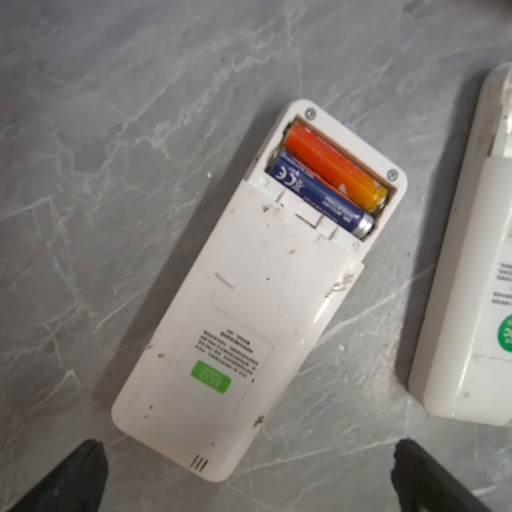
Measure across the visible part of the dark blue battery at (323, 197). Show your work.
Actual size ≈ 4.3 cm
Endpoints: (274, 159), (368, 232)
Size in the image = √((368 − 274)² + (232 − 159)²) = 119 px
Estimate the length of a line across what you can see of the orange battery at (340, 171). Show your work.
Actual size ≈ 4.3 cm
Endpoints: (288, 131), (383, 205)
Size in the image = √((383 − 288)² + (205 − 131)²) = 120 px
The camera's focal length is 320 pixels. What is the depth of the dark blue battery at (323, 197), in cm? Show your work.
Distance from the camera = focal length × actual size / size in the image = 320 × 4.3 / 119 = 11.6 cm
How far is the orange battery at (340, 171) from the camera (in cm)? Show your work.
Distance from the camera = focal length × actual size / size in the image = 320 × 4.3 / 120 = 11.5 cm
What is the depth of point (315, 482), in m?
0.15
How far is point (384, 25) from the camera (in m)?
0.12
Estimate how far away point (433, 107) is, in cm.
12.7
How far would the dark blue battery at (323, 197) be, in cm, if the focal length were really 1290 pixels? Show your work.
Distance from the camera = focal length × actual size / size in the image = 1290 × 4.3 / 119 = 46.6 cm
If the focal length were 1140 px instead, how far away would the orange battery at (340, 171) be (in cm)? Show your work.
Distance from the camera = focal length × actual size / size in the image = 1140 × 4.3 / 120 = 40.9 cm
